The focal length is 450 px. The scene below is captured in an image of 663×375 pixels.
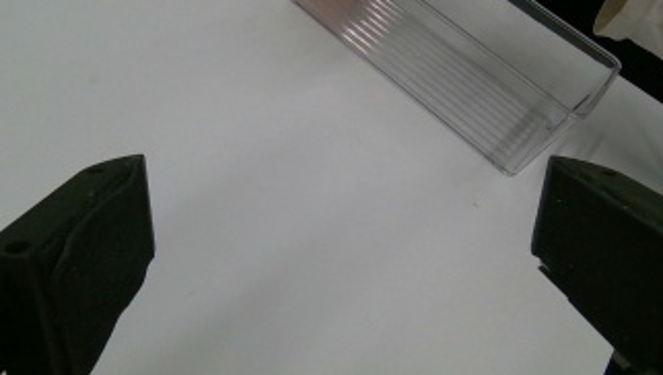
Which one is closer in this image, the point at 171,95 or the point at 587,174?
the point at 587,174

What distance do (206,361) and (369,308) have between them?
9.4cm

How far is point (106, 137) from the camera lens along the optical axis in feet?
0.885

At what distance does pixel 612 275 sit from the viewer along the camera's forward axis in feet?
0.262

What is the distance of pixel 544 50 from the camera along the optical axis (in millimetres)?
430

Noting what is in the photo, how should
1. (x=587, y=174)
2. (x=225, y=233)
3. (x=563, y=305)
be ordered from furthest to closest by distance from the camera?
(x=563, y=305)
(x=225, y=233)
(x=587, y=174)

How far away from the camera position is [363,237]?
284mm

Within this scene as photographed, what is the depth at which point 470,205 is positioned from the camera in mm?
324

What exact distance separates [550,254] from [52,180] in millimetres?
254

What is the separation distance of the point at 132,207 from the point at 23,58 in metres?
0.274

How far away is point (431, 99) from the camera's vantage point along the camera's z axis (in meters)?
0.372

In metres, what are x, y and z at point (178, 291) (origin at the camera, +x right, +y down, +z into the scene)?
(-0.081, 0.055, 0.234)

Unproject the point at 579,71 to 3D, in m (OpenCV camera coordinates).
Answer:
(0.209, -0.098, 0.381)

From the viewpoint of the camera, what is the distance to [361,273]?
10.67 inches

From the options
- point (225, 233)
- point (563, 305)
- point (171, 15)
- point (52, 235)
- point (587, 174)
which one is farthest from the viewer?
point (171, 15)

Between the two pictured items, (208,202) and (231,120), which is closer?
(208,202)

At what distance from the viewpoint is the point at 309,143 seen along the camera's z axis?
31.3 centimetres

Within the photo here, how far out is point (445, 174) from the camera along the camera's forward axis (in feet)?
1.097

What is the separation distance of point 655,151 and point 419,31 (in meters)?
0.247

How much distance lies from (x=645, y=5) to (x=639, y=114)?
0.154 meters

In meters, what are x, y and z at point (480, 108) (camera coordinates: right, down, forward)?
(0.127, -0.068, 0.383)

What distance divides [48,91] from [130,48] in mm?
65
